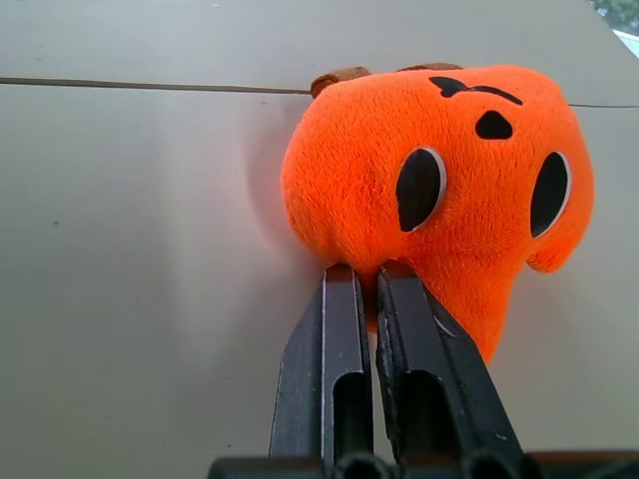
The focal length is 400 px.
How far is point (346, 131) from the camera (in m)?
0.094
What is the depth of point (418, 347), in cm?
6.6
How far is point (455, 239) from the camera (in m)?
0.099
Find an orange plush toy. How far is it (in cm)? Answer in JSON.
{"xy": [449, 170], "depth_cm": 9.6}
